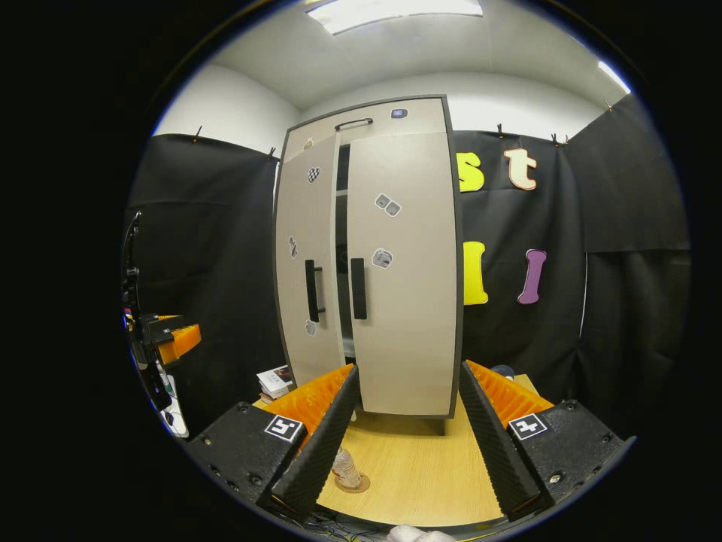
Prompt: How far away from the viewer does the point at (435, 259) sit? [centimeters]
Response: Estimated at 42.3 cm.

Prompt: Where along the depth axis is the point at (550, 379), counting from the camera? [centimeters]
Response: It's roughly 74.7 cm from the lens.

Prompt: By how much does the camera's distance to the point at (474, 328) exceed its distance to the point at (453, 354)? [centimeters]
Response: By about 48.4 cm.

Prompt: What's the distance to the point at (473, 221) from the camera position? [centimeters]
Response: The camera is 89.5 cm from the point at (473, 221).

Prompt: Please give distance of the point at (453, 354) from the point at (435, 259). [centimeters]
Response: I get 23.0 cm.

